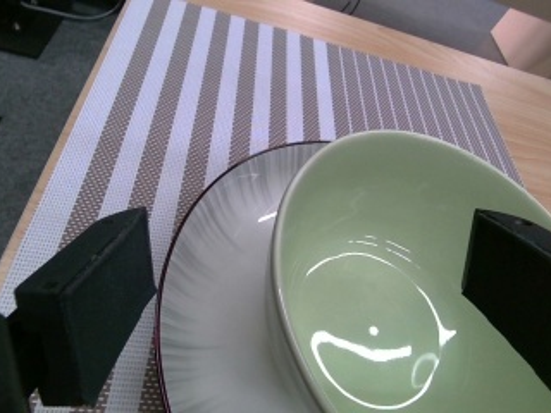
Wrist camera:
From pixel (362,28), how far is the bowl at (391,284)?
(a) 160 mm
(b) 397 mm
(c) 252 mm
c
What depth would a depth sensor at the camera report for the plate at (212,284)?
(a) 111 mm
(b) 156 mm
b
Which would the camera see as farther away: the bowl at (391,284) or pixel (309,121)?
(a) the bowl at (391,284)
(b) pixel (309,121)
b
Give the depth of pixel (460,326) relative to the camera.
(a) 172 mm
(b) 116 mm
a
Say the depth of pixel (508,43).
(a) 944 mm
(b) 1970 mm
b
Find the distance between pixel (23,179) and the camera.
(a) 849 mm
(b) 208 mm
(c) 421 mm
a
